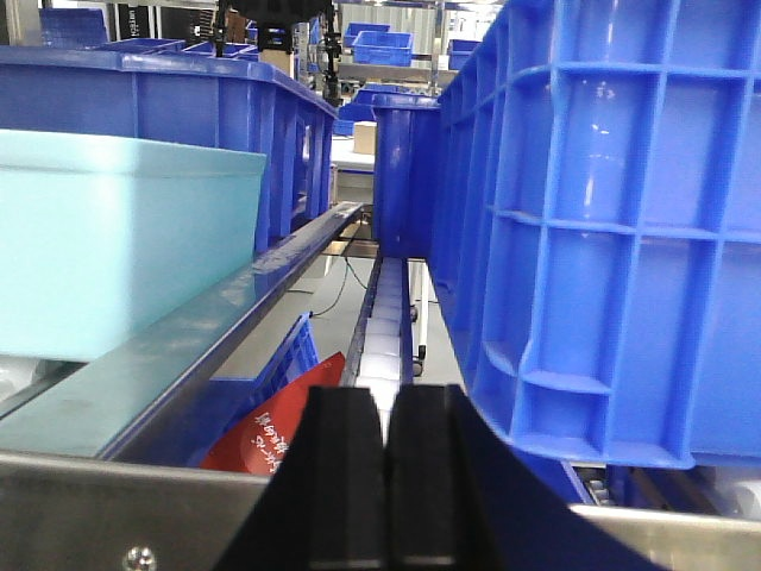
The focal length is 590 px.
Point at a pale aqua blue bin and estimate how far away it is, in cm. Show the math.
Location: (120, 226)
Endpoints: (120, 343), (133, 139)
Size in the image = √((133 - 120)² + (343 - 139)²) = 204 px
Real size ≈ 9.0 cm
Distance from the camera = focal length × real size / size in the image = 590 × 9.0 / 204 = 26.0 cm
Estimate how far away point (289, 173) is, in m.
0.586
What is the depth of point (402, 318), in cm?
50.0
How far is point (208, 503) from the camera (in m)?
0.169
